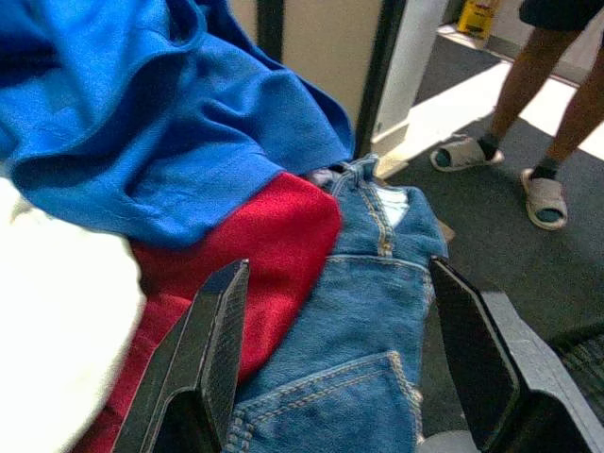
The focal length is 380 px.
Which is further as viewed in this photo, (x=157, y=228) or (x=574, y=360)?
(x=574, y=360)

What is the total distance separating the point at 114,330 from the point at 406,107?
1135mm

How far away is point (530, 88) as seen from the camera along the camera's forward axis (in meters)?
0.99

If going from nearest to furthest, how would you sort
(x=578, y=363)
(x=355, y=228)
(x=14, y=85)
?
(x=14, y=85) → (x=355, y=228) → (x=578, y=363)

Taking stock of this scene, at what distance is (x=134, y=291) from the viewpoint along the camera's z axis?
114 mm

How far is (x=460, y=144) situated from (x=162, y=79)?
1.16 m

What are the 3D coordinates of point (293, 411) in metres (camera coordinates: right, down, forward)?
(-0.004, 0.076, 0.151)

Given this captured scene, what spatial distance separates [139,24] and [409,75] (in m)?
1.01

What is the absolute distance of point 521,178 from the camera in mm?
1145

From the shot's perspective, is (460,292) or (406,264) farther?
(406,264)

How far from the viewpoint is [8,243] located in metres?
0.12

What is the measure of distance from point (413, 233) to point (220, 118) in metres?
0.13

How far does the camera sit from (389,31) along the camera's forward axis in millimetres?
875

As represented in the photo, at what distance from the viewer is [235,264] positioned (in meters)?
0.11

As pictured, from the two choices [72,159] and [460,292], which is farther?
[72,159]

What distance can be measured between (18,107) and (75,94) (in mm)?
18

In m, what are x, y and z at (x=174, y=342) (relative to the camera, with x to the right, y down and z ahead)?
(-0.025, 0.024, 0.074)

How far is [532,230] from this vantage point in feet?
3.35

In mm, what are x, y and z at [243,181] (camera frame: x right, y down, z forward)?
(-22, -16, 147)

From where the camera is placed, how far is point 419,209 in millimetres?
240

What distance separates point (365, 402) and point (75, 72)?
17.2 centimetres

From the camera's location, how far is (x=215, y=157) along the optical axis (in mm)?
148

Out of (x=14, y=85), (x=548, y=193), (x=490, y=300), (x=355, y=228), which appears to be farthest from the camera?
(x=548, y=193)
